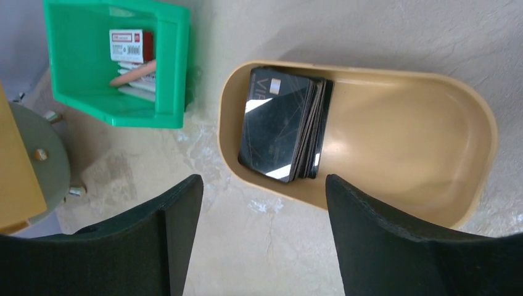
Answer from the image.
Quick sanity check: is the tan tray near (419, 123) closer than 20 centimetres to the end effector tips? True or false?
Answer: true
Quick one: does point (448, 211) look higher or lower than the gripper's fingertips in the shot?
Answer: lower
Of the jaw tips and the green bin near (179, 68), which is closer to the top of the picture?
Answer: the green bin near (179, 68)
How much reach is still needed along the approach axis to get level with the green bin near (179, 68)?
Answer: 15.0 centimetres
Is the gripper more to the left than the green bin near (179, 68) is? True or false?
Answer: false
